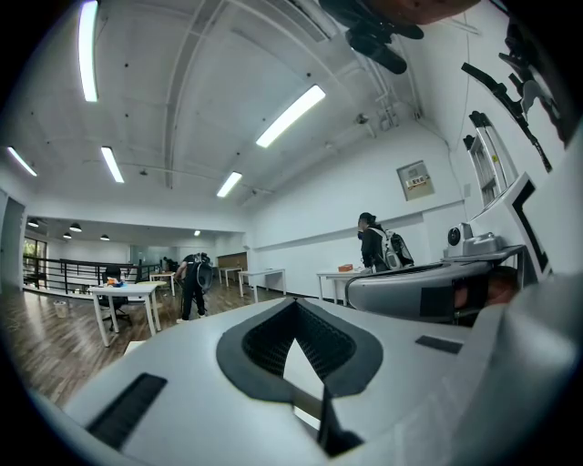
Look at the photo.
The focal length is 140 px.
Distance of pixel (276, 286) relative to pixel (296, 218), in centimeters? 205.6
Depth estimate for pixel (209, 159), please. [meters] 2.681
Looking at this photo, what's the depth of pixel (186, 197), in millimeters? 3515
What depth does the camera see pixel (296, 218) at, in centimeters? 329.2
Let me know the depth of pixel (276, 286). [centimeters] 382.7
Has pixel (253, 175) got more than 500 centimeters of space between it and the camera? no
